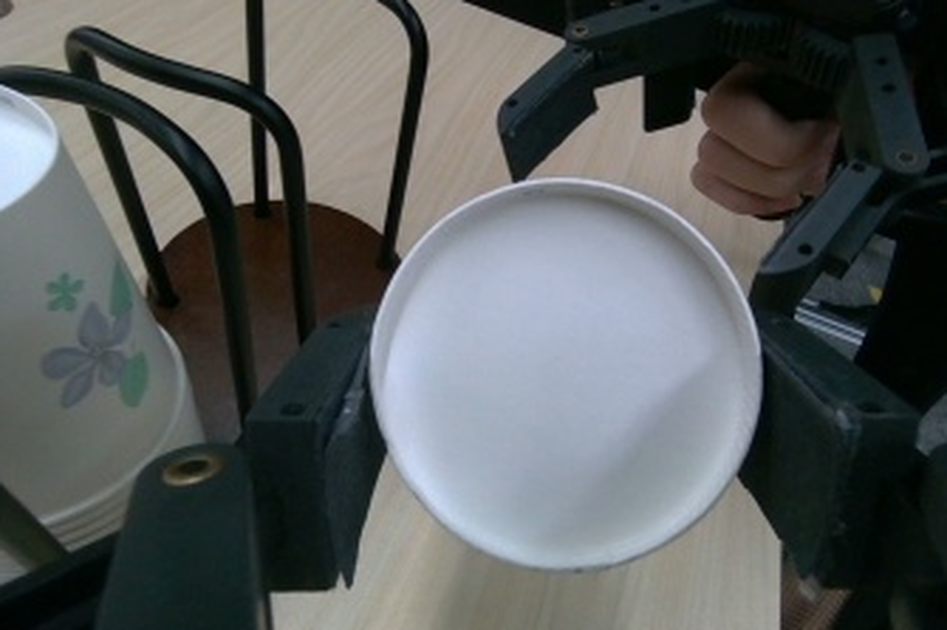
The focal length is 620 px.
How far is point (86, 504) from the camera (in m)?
0.147
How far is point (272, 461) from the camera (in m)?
0.069
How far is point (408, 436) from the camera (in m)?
0.083
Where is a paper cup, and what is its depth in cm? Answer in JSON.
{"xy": [566, 351], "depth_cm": 8.3}
